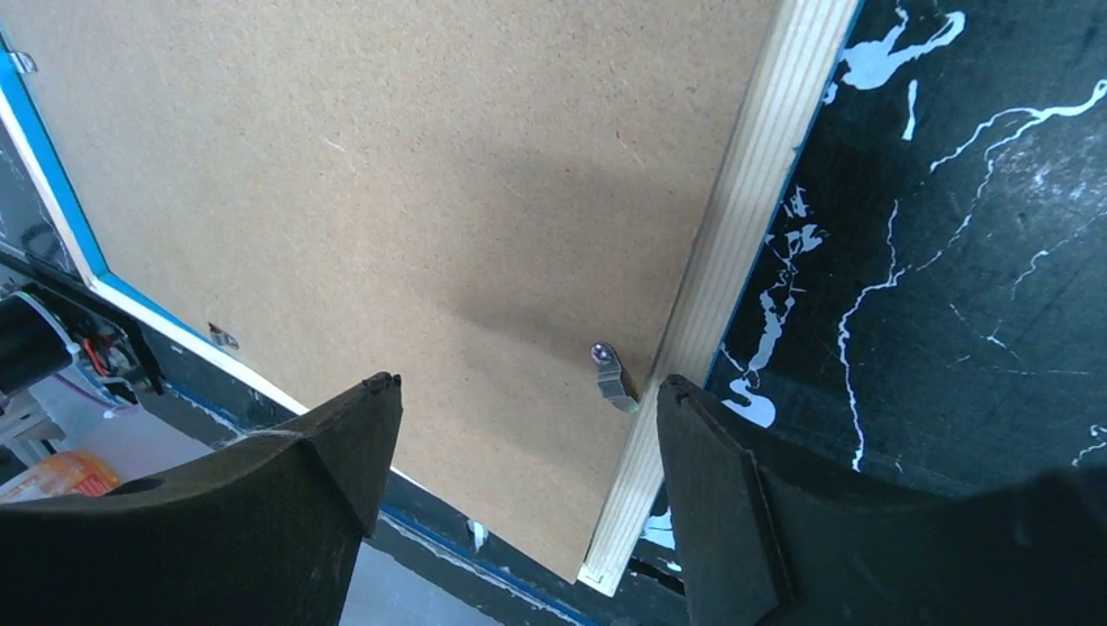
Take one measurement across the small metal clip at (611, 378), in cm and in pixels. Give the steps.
Physical size ≈ 2.2 cm
Opposite edges: (594, 344), (629, 413)
Size in pixels = √((629 - 594)² + (413 - 344)²) = 77 px
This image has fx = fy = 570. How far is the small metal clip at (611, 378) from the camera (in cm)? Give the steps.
Distance from the camera = focal length × physical size / size in pixels = 570 × 2.2 / 77 = 16.3 cm
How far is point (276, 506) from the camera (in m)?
0.08
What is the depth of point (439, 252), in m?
0.17
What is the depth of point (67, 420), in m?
0.64
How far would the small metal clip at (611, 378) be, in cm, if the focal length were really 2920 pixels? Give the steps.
Distance from the camera = focal length × physical size / size in pixels = 2920 × 2.2 / 77 = 83.4 cm
